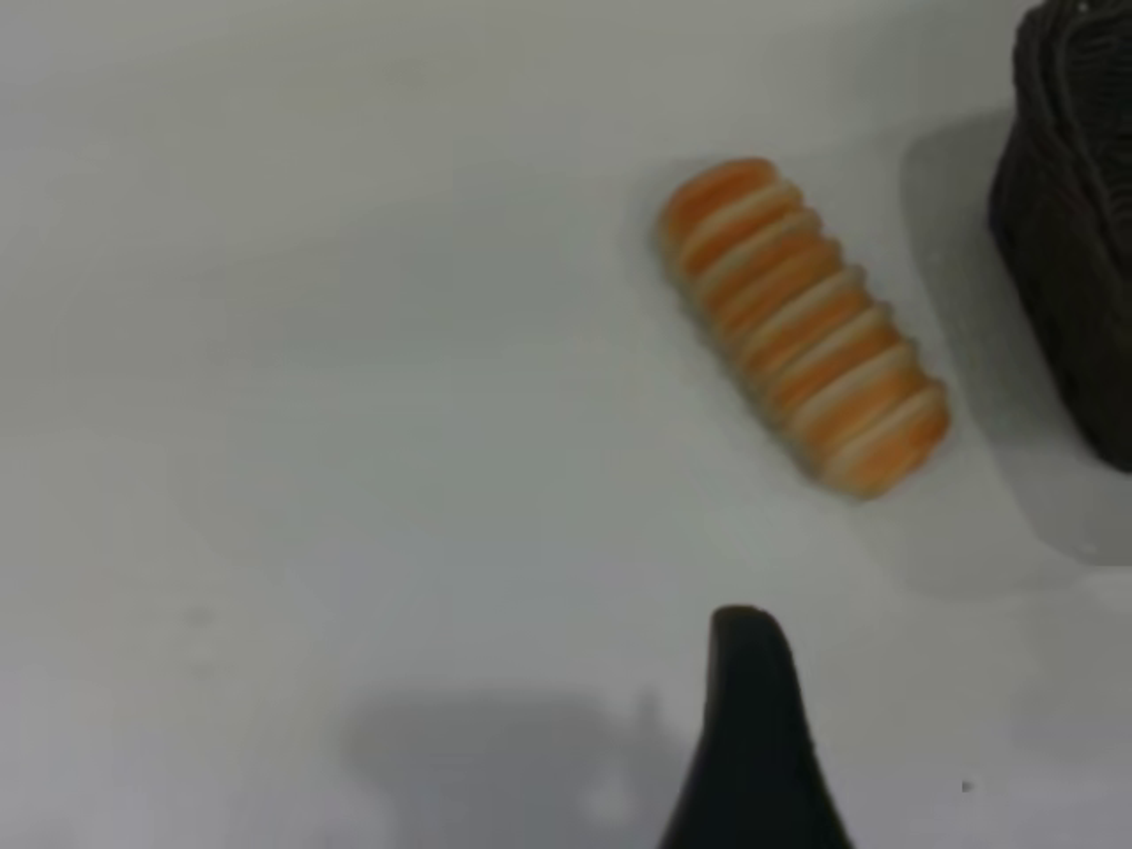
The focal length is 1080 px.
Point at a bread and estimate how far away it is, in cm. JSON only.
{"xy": [805, 349], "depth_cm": 41.7}
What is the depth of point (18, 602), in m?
0.41
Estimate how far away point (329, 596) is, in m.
0.42
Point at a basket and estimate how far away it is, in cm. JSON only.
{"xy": [1069, 232], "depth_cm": 38.8}
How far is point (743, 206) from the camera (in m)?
0.43
